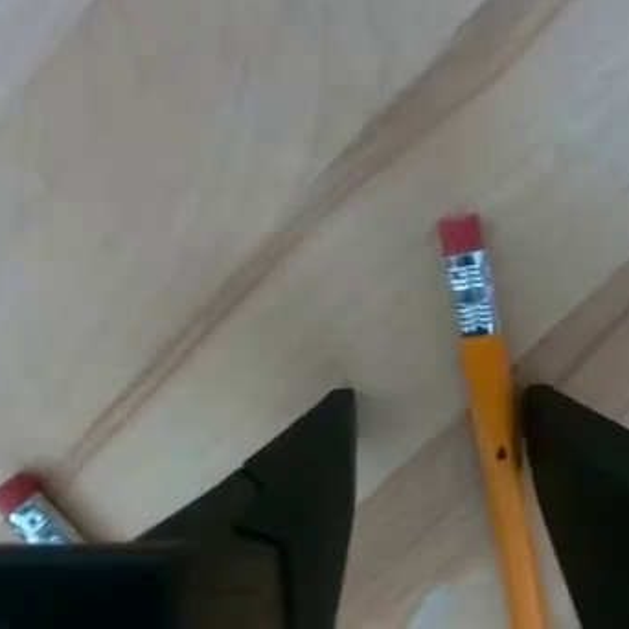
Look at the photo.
<question>Which has less clearance from the photo's top edge, the orange pencil at column 497, row 453 or the metal ferrule at column 469, row 302?</question>
<answer>the metal ferrule</answer>
<question>Suppose the metal ferrule at column 469, row 302 gets bumped leftward in the photo. Does that move it toward the centre?</question>
<answer>yes</answer>
<question>Is a small leftward camera yaw a good way to centre the metal ferrule at column 469, row 302?</question>
<answer>no</answer>
